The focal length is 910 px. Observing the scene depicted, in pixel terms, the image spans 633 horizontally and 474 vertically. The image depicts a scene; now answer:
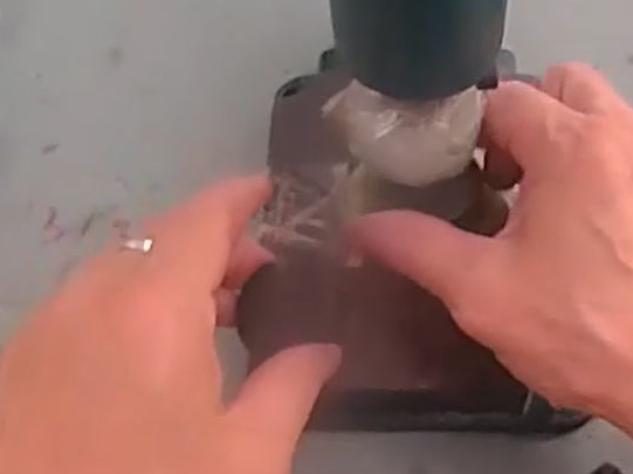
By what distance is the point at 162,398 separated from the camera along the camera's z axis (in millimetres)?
215

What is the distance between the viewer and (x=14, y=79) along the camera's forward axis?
1.317ft

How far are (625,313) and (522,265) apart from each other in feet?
0.097

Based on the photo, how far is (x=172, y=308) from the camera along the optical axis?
0.223 meters

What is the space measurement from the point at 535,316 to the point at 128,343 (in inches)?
4.06

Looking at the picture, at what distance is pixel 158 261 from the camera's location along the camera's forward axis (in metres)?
0.236

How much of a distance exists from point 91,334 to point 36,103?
201 mm

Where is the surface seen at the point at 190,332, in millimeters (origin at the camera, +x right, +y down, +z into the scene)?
(-30, 23, 223)

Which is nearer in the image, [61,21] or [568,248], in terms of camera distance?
[568,248]

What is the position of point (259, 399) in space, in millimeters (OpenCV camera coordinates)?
(-15, 43, 247)

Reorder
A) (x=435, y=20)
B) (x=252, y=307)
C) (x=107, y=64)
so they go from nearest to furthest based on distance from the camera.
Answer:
1. (x=435, y=20)
2. (x=252, y=307)
3. (x=107, y=64)

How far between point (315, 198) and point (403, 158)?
7.3cm

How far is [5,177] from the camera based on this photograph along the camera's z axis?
14.89 inches

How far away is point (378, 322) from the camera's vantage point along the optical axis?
0.985ft

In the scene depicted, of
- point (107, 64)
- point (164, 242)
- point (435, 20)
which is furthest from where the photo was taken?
point (107, 64)

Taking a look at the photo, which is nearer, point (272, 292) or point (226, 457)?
point (226, 457)

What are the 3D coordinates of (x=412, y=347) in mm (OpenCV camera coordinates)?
(31, 36, 296)

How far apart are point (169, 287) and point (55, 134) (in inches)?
7.29

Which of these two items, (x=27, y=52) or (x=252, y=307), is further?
(x=27, y=52)

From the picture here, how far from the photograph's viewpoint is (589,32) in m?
0.393

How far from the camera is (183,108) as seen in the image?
39.1 cm

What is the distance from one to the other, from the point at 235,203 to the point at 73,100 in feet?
0.554

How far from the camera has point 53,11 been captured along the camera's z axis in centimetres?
41.8
